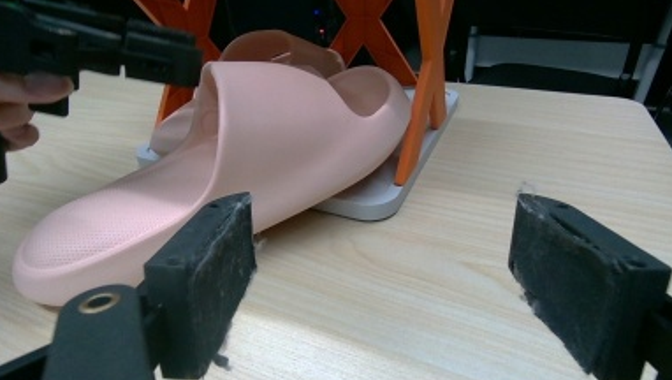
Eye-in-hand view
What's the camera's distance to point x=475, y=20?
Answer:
991 mm
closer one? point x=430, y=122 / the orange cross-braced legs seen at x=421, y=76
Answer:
The orange cross-braced legs seen at x=421, y=76
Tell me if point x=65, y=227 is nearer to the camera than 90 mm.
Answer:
No
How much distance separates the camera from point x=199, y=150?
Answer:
258 mm
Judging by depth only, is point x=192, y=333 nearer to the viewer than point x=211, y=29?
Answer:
Yes
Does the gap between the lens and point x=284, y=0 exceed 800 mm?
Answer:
Yes
